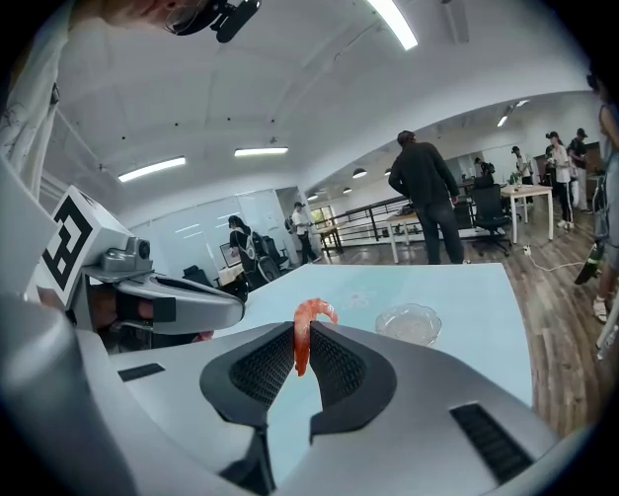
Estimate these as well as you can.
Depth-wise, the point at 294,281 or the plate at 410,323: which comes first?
plate at 410,323
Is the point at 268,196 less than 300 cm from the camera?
no
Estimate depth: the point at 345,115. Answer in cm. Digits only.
268.6
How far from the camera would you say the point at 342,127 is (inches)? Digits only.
113.9
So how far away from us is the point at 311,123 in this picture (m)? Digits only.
3.151
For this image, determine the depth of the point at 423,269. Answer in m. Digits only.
0.532
